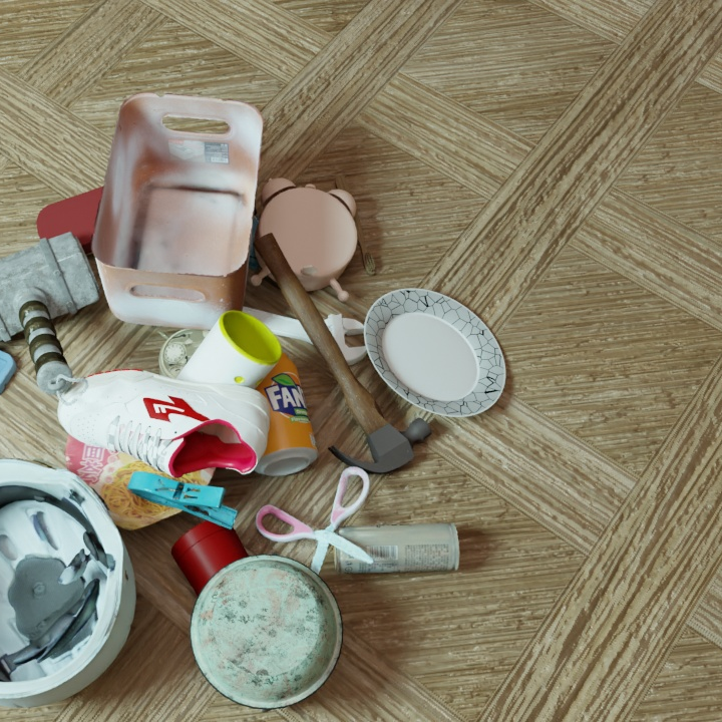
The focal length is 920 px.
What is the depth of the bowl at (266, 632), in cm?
93.1
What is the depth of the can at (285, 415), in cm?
110.5
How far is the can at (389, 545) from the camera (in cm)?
103.7
